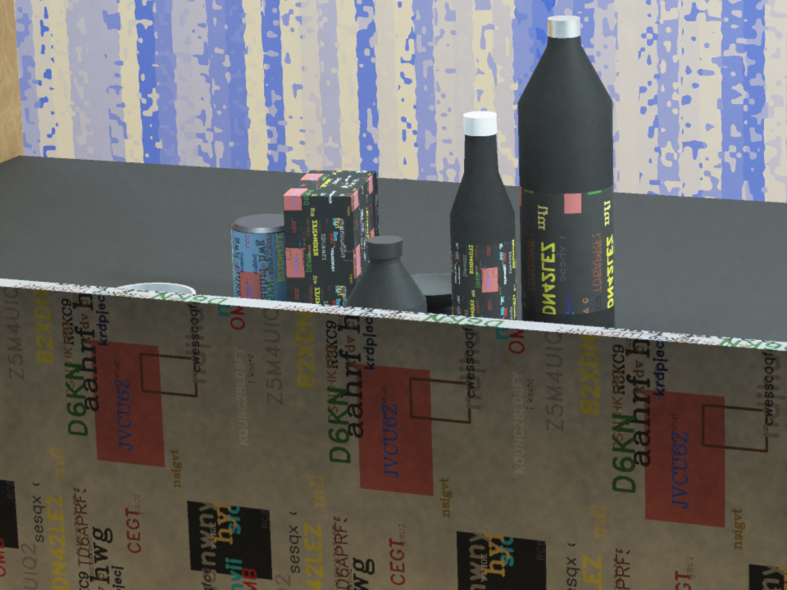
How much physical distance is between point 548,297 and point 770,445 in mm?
729

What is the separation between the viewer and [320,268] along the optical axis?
259.9 centimetres

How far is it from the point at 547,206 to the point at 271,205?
0.733 metres

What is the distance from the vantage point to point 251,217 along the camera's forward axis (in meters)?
2.702

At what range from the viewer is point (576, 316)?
264.0 cm

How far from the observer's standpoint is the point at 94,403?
6.994 feet

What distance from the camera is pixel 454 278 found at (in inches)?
103.20

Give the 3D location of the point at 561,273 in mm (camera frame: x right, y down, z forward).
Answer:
(156, -20, 2630)

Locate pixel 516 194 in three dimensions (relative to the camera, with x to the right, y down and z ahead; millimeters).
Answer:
(143, -117, 3308)

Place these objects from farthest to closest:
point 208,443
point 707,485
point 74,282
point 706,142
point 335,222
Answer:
point 706,142
point 74,282
point 335,222
point 208,443
point 707,485

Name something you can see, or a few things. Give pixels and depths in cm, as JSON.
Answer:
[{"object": "bottle", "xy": [483, 229], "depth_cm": 259.1}]

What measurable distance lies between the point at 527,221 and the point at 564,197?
4.8 centimetres

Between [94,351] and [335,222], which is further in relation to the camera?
[335,222]

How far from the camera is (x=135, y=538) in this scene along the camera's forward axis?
7.046 feet

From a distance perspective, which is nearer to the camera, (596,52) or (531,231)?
(531,231)

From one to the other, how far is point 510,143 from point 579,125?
255.2 cm

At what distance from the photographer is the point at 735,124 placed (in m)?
4.937

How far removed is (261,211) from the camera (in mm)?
3266
